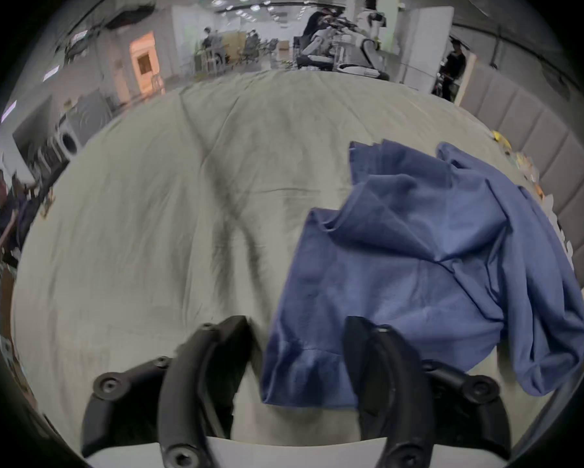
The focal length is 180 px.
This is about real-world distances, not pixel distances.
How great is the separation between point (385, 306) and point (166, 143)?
13.82 inches

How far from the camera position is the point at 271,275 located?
4.72 inches

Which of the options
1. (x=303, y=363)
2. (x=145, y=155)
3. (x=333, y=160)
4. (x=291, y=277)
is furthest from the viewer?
(x=145, y=155)

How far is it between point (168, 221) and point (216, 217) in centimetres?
5.0

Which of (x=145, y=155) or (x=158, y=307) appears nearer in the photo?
(x=158, y=307)

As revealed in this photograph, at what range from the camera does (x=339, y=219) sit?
4.73 inches

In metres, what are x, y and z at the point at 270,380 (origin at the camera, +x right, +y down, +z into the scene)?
(-0.013, 0.084, 0.084)

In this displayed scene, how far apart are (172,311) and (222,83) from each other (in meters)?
0.69

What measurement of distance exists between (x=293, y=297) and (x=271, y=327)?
0.075 ft

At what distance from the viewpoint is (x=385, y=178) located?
0.14m

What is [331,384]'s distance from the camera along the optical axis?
0.08 metres

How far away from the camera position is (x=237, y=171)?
178 mm

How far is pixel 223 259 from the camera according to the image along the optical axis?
0.413ft

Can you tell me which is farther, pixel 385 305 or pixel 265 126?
pixel 265 126

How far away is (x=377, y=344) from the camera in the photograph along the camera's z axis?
6.8 cm

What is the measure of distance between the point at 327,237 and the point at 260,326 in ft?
0.24

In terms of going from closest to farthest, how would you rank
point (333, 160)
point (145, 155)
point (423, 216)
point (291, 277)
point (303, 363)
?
point (303, 363) → point (291, 277) → point (423, 216) → point (333, 160) → point (145, 155)

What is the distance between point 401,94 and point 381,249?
653mm

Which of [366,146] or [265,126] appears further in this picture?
[265,126]

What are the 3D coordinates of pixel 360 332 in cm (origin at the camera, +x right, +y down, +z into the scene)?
(3.6, 5.2, 8.4)

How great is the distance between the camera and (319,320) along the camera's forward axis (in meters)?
0.10

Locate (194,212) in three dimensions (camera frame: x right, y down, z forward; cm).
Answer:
(-8.7, -2.0, 15.0)

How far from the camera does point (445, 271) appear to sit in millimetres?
113
